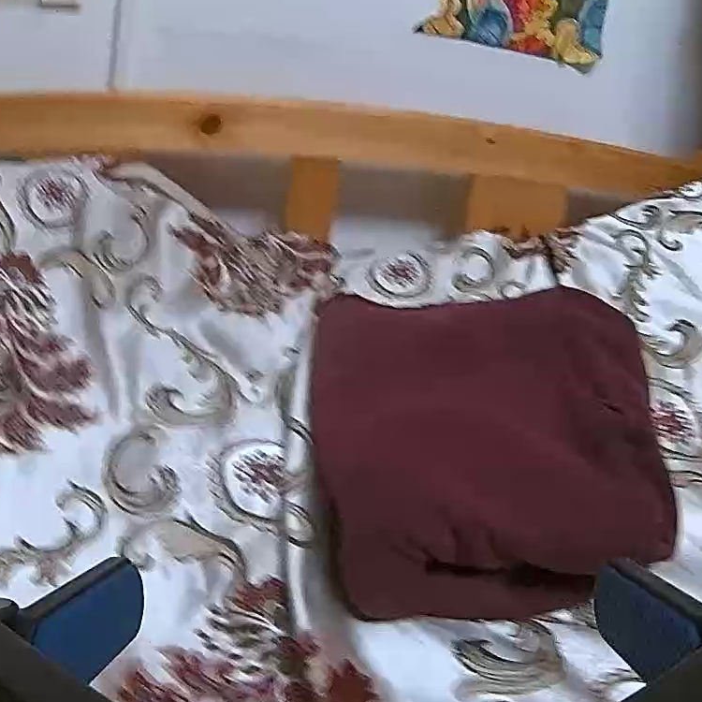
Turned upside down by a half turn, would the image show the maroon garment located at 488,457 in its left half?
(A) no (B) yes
(B) yes

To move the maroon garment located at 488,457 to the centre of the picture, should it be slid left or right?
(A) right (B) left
(B) left

